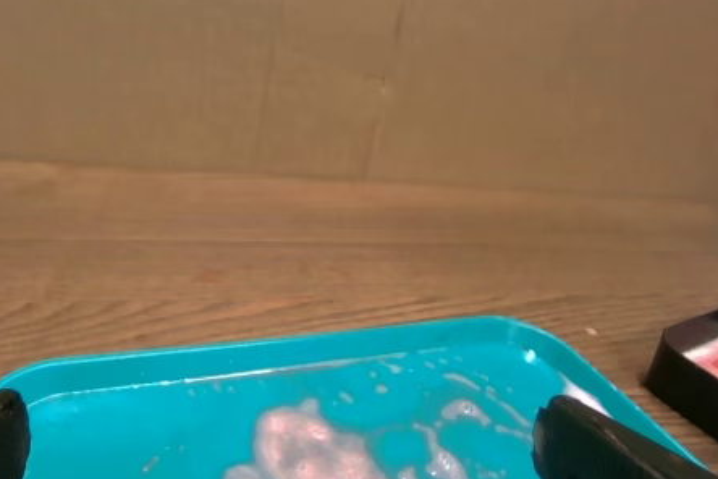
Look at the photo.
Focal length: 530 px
gripper tip distance to the turquoise tray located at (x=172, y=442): 0.218m
